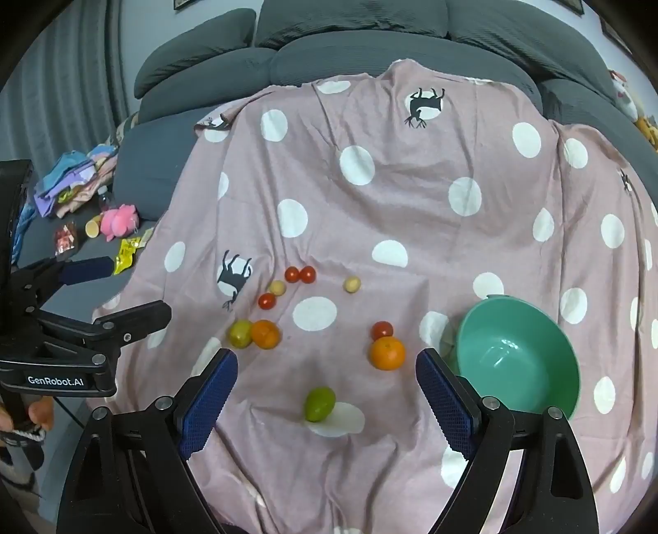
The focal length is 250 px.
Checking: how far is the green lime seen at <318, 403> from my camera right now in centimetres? It's 25.7 centimetres away.
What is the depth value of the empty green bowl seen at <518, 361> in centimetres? Roughly 29.2 centimetres.
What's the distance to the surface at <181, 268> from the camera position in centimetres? 45.3 centimetres.
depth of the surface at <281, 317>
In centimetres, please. Its depth is about 39.3 centimetres.
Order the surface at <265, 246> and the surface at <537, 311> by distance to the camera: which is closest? The surface at <537, 311> is nearer the lens.
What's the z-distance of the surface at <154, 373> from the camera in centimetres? Depth: 30.2 centimetres.
